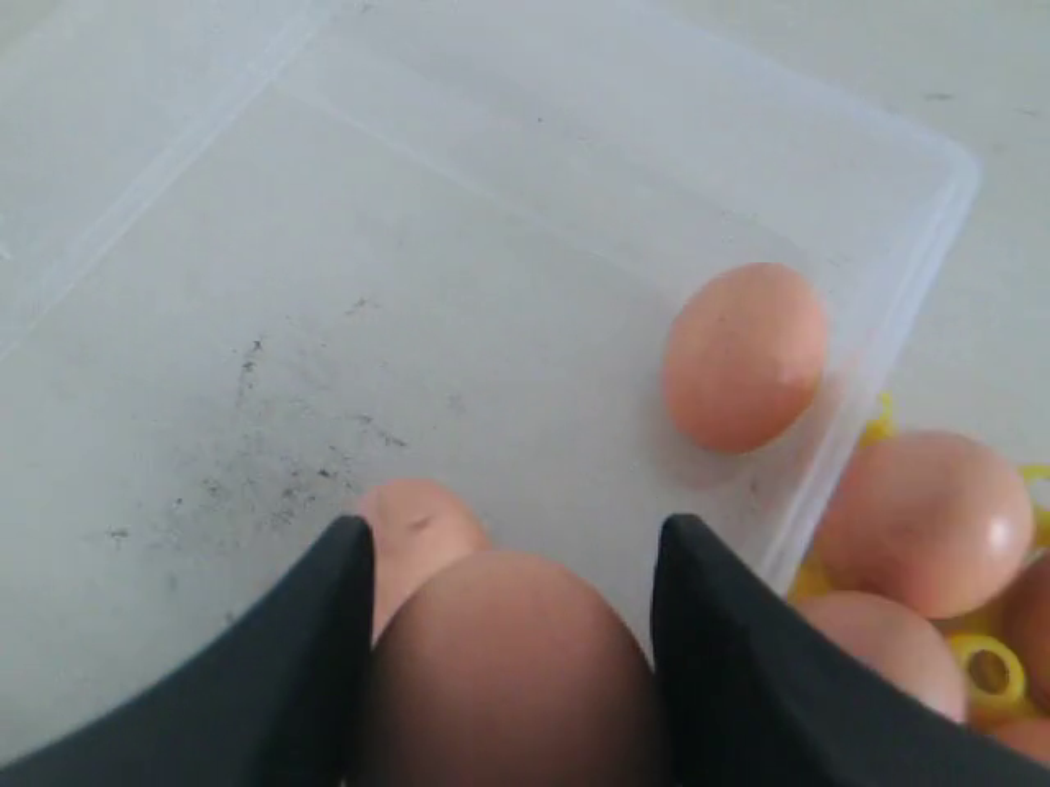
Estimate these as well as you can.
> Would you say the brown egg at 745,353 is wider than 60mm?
No.
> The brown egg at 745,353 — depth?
8.3in.
